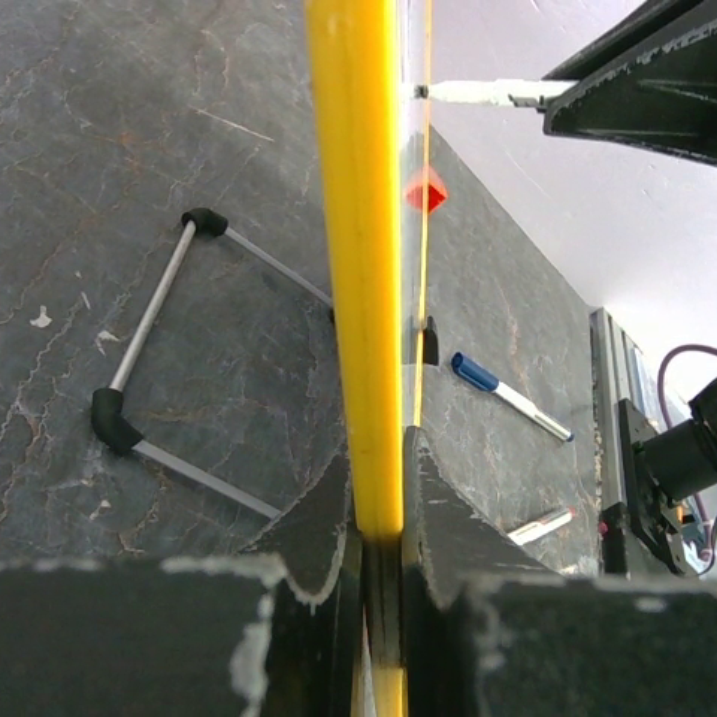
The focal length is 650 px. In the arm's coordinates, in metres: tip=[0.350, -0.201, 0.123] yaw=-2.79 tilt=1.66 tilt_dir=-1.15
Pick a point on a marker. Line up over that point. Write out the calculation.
Marker: at (478, 377)
Spot straight below the gripper: (154, 615)
Gap right in the picture ≈ 0.190 m
Gap up in the picture ≈ 0.233 m
Picture right, in the arm's axes = (cos(yaw), sin(yaw)) = (cos(-2.79), sin(-2.79)) = (-0.939, -0.344)
Picture up, in the arm's axes = (-sin(yaw), cos(yaw)) = (0.344, -0.939)
Move = gap right * picture right + gap up * picture up = 0.190 * (-0.939, -0.344) + 0.233 * (0.344, -0.939) = (-0.098, -0.284) m
New position = tip + move = (0.350, -0.201) + (-0.098, -0.284) = (0.252, -0.485) m
Distance to move = sqrt((-0.098)^2 + (-0.284)^2) = 0.300 m
Lined up already (within 0.02 m)? 0.300 >= 0.02, so no
